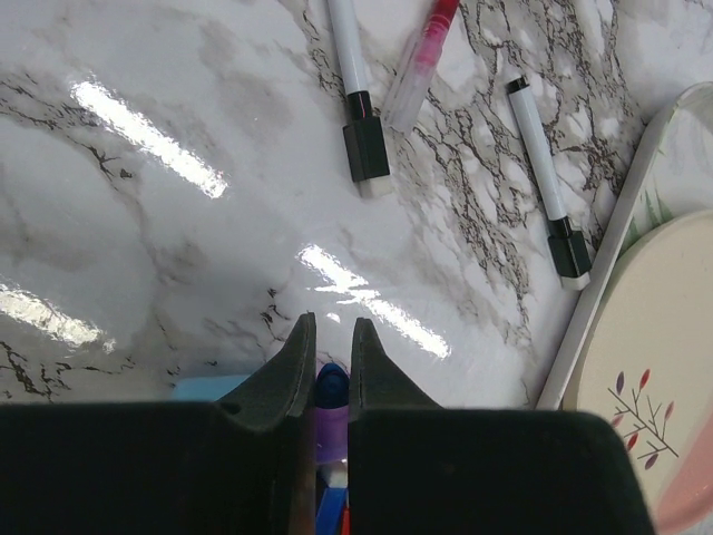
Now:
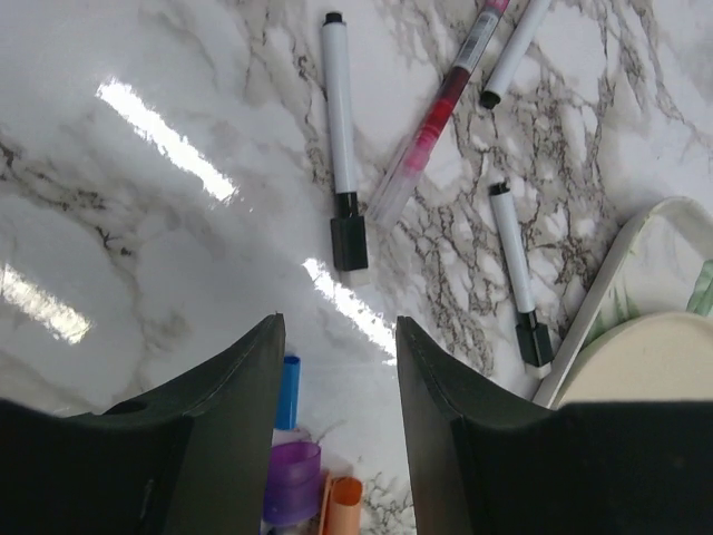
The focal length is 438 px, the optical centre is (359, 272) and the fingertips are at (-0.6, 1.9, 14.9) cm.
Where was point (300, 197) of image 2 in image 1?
[308, 104]
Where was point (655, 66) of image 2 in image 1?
out of view
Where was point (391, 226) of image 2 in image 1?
[408, 133]
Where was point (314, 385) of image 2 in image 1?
[345, 311]
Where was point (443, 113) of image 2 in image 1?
[451, 1]
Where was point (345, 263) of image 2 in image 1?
[365, 171]
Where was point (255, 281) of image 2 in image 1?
[270, 201]
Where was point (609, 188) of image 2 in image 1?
[631, 83]
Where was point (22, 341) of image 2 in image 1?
[25, 277]
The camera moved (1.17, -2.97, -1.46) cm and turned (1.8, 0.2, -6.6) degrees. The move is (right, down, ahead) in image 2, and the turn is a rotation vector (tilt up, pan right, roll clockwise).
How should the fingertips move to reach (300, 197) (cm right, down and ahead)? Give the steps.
Same point in image 1: (308, 104)
Lens distortion: small
Corrected for the turn = (308, 104) rotated by (-1.8, -0.2, 6.6) degrees = (326, 115)
Disparity in y = 115 - 197 = -82 px
Pixels from centre = 115 - 272 = -157 px
Depth = (focal length * move down - pixels from centre * move ahead) / disparity = (438 * (-2.97) - (-157) * (-1.46)) / (-82) = (-1300.86 - 229.22) / (-82) = -1530.08 / (-82) = 18.7 cm
Right of the camera = (x - centre x) * depth / focal length = (300 - 359) * 18.7 / 438 = -2.5 cm
Down from the camera = (y - centre y) * depth / focal length = (197 - 272) * 18.7 / 438 = -3.2 cm
Offset = (right, down, depth) - fingertips = (-2.5, -3.2, 18.7) - (-0.6, 1.9, 14.9) = (-1.9, -5.1, 3.8) cm
Would closing now pinch that exact spot? no
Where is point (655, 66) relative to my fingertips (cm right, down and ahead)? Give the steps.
Same point in image 1: out of view, so can't triangulate
Depth by eye: about 26.0 cm
Right of the camera: about 17.8 cm
Down from the camera: about -12.4 cm
Offset = (right, down, depth) - fingertips = (17.8, -12.4, 26.0) - (-0.6, 1.9, 14.9) = (18.4, -14.3, 11.1) cm
Would closing now pinch that exact spot? no
